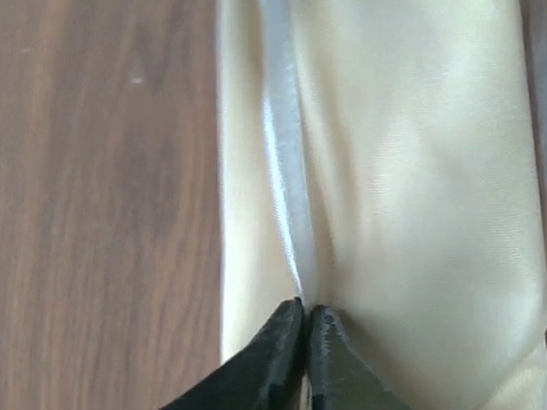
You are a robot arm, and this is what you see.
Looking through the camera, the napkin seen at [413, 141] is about 14.4 cm away.
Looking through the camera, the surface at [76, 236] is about 21.9 cm away.
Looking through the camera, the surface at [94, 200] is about 21.3 cm away.
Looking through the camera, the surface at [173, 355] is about 19.8 cm away.
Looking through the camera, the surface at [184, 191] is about 19.1 cm away.
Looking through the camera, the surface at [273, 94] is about 16.4 cm away.
